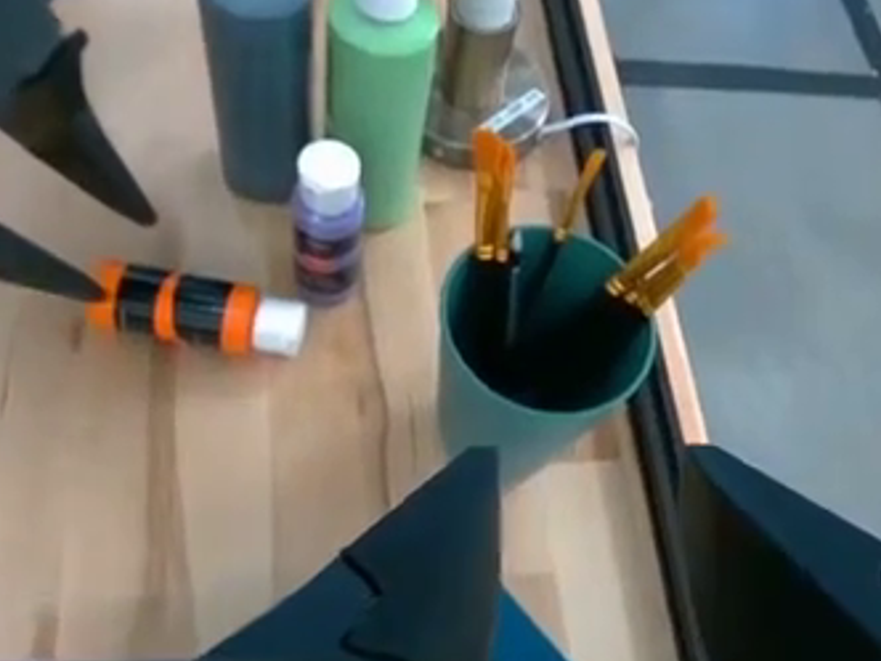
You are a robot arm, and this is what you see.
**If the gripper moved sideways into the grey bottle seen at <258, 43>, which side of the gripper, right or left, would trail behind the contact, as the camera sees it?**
Right

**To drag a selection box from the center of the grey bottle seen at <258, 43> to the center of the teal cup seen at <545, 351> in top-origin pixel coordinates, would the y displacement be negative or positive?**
Positive

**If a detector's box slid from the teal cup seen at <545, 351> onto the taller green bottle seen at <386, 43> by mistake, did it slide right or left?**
Left

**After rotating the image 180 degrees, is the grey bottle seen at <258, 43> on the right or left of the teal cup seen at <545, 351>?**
Right

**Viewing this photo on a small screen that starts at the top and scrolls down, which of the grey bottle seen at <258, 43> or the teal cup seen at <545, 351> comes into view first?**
The grey bottle

